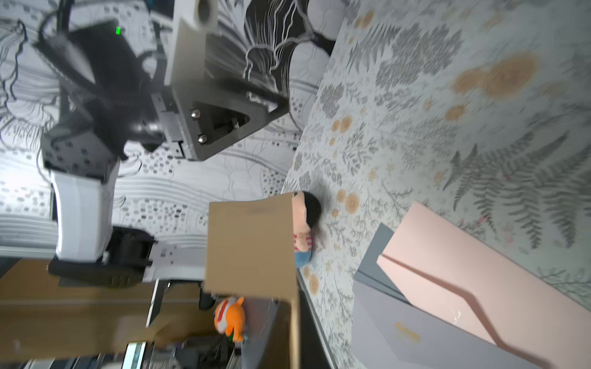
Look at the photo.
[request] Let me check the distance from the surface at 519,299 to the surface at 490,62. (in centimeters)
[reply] 24.5
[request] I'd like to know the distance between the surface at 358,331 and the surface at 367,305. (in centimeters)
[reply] 4.8
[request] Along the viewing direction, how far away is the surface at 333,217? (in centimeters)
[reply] 46.1
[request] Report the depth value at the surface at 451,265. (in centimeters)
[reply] 24.4
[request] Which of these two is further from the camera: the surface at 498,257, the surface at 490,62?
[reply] surface at 490,62
